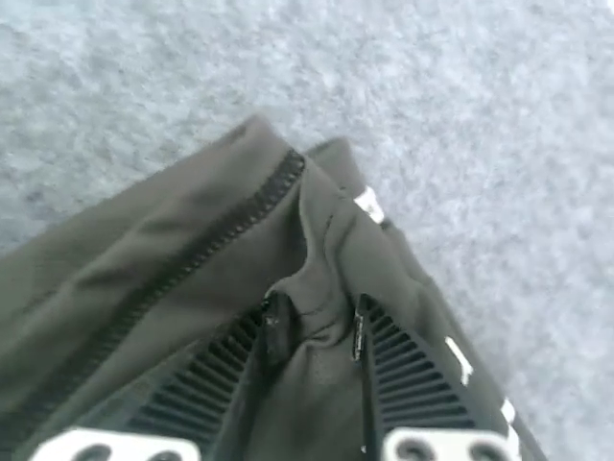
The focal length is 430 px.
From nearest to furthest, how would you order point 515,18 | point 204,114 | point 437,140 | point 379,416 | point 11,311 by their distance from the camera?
point 379,416, point 11,311, point 204,114, point 437,140, point 515,18

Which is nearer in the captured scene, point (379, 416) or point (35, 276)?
point (379, 416)

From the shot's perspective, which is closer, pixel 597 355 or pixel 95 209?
pixel 95 209

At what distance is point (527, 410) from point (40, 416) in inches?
5.90

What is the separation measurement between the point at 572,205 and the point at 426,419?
136mm

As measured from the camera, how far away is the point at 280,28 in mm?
155

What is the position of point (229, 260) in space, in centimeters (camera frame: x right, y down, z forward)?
(-2.5, 0.9, 12.5)

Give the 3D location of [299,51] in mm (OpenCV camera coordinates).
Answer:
(-6, -64, 155)

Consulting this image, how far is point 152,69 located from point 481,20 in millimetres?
138

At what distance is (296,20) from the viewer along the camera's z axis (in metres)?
0.158

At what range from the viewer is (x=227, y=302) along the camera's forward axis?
0.125 meters

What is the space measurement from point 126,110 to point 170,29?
33mm

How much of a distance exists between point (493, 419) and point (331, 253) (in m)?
0.062

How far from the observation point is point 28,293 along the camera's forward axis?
4.23 inches

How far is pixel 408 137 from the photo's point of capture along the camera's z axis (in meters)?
0.162

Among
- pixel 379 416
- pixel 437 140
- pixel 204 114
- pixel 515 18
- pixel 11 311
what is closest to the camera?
pixel 379 416

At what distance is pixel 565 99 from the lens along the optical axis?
19.2 centimetres

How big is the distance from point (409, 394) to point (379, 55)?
12.7 centimetres

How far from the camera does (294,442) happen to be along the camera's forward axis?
122 millimetres

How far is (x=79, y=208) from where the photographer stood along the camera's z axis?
0.121 metres

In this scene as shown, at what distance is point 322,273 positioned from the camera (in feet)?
0.424

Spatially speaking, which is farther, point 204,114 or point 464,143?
point 464,143

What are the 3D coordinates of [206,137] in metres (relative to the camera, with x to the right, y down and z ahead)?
(-0.035, -0.030, 0.139)
